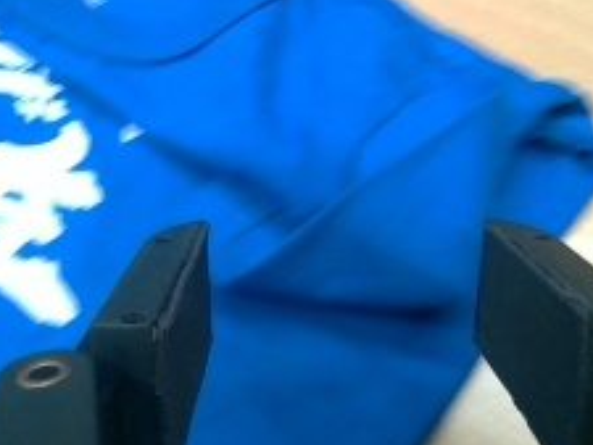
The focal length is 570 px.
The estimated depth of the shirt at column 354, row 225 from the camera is 12.1 cm.
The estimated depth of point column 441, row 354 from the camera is 11.7 cm.
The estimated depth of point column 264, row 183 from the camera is 14.5 cm.
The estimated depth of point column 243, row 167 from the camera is 14.7 cm.
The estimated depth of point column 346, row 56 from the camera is 16.6 cm.
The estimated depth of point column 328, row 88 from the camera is 16.1 cm.
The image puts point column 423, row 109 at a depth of 15.0 cm.
